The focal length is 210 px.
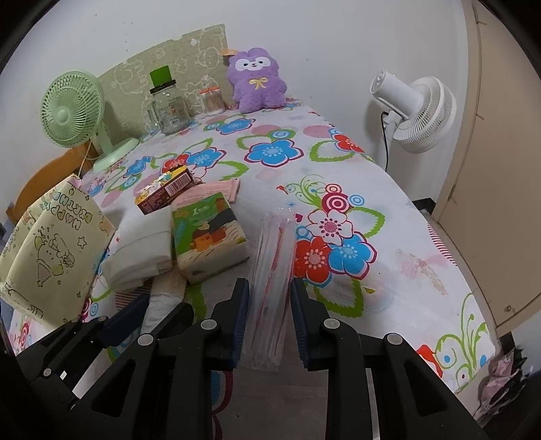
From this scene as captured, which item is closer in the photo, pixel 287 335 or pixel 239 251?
pixel 287 335

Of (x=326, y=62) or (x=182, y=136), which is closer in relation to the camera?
(x=182, y=136)

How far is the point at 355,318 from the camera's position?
0.118 m

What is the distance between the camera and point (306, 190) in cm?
20.8

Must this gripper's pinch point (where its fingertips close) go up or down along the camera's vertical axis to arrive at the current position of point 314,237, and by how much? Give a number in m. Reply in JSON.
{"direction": "up", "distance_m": 0.032}

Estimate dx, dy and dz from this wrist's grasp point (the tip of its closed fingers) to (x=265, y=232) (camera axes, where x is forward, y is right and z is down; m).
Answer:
(0.012, -0.003, -0.036)

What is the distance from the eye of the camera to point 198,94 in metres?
0.508

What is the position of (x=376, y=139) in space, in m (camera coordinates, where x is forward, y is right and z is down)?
(0.699, 0.435, -0.372)

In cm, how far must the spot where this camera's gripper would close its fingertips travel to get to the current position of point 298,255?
4.1

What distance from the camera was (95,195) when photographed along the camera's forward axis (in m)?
0.322

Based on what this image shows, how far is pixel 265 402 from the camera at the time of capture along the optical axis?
0.091 metres

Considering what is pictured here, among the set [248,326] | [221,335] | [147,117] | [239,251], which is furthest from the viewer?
[147,117]

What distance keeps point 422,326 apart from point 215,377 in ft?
0.455

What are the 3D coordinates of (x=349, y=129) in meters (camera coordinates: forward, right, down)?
(0.664, 0.300, -0.378)

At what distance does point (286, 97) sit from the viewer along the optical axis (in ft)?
1.689

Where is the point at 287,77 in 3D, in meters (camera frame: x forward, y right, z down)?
(0.510, 0.057, -0.473)

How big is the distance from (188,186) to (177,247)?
3.93 inches

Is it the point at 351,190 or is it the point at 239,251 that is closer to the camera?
the point at 239,251

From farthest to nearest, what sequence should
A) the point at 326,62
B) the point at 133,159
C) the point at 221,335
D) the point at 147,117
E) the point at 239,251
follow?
the point at 147,117 → the point at 326,62 → the point at 133,159 → the point at 239,251 → the point at 221,335

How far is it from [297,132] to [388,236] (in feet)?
0.783

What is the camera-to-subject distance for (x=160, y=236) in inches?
6.39

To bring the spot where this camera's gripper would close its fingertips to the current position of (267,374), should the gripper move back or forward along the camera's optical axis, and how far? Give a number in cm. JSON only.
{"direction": "back", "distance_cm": 2.6}

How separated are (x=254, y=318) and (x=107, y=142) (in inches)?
25.61

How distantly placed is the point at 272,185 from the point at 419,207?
1.256 metres

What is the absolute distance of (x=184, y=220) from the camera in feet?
0.559

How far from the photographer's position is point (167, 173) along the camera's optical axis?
0.734ft

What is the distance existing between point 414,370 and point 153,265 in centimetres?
16.8
